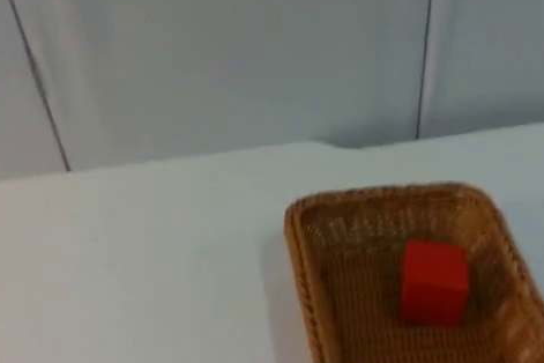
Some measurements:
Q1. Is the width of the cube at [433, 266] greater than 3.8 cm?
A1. Yep

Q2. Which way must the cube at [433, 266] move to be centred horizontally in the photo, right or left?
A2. left

